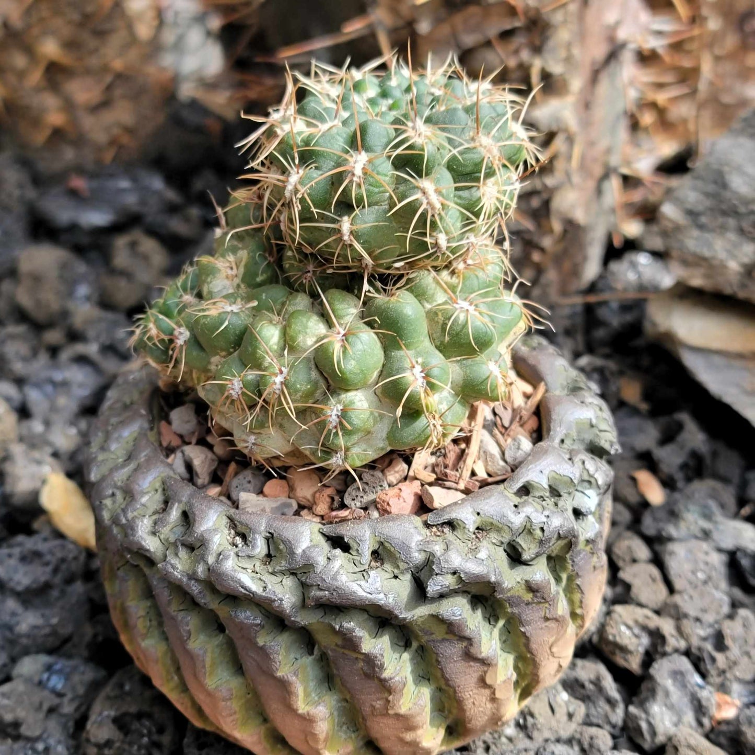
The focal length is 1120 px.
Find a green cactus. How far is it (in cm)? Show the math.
Position in the image: (370, 305)
Opposite edges: (249, 453), (469, 81)
Size in pixels = sqrt((469 - 249)^2 + (453 - 81)^2) = 432 px
Physical size ≈ 7.5 cm
Depth = focal length * physical size / size in pixels = 1120 * 7.5 / 432 = 19.4 cm
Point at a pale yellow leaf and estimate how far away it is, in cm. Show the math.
Position in the image: (68, 509)
Opposite edges: (47, 475), (93, 549)
Size in pixels = sqrt((93 - 47)^2 + (549 - 475)^2) = 87 px
Physical size ≈ 2.1 cm
Depth = focal length * physical size / size in pixels = 1120 * 2.1 / 87 = 27.0 cm
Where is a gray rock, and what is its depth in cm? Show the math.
Position in the image: (105, 199)
Opposite edges: (35, 211), (168, 188)
Size in pixels = sqrt((168 - 35)^2 + (211 - 188)^2) = 135 px
Physical size ≈ 4.2 cm
Depth = focal length * physical size / size in pixels = 1120 * 4.2 / 135 = 34.8 cm
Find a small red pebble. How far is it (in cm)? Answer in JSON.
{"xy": [401, 498], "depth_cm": 20.0}
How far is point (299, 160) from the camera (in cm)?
19.2
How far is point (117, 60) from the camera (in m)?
0.336
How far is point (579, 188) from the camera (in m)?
0.296
